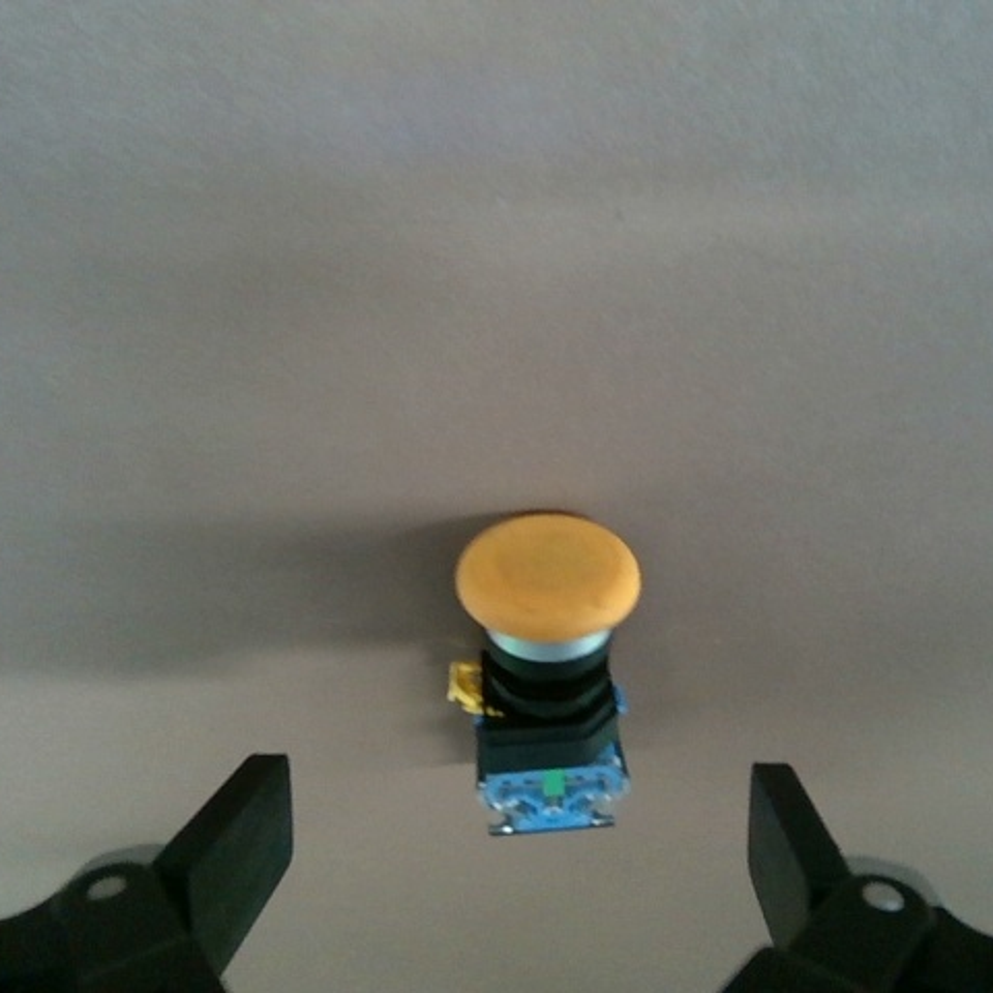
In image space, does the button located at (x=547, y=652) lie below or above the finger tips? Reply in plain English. The button located at (x=547, y=652) appears above the finger tips in the shot.
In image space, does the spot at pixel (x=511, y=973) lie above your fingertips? No.
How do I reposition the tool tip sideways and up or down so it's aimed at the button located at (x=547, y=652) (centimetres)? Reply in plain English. Roughly 0.5 centimetres to the right and 3.1 centimetres up.
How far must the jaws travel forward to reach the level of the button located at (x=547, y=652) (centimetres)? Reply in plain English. The button located at (x=547, y=652): 0.5 centimetres.
